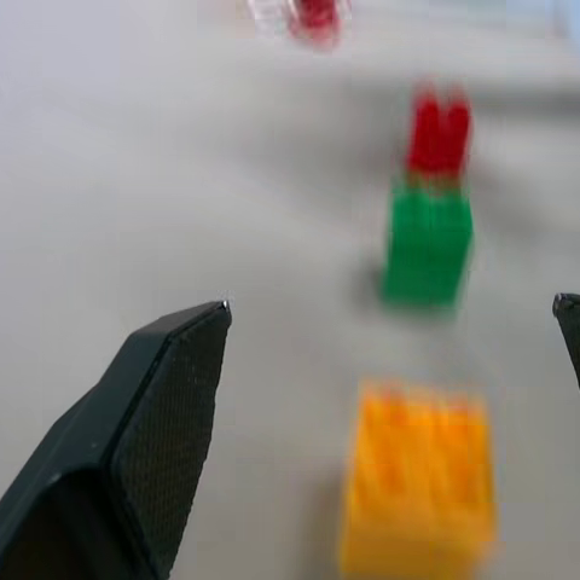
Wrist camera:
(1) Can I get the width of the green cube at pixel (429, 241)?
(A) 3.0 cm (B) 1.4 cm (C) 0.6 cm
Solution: (A) 3.0 cm
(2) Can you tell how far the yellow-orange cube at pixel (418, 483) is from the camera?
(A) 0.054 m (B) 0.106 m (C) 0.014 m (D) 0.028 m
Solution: (B) 0.106 m
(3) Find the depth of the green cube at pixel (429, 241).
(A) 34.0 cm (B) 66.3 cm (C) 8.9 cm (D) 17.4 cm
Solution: (D) 17.4 cm
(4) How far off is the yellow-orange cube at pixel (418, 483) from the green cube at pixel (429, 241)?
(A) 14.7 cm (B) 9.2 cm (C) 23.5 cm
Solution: (B) 9.2 cm
